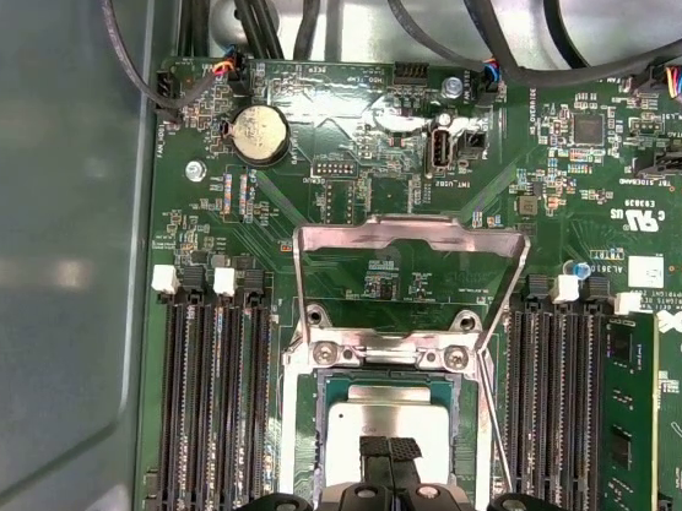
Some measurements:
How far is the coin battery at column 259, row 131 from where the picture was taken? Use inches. Around 6.9 inches.
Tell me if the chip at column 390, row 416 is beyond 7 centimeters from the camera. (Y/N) Y.
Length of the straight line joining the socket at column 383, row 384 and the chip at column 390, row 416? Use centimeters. Around 1.1 centimeters.
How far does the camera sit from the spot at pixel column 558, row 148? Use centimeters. Around 18.0 centimeters.
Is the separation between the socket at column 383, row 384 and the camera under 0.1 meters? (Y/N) N.
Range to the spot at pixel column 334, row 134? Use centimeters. Around 18.2 centimeters.
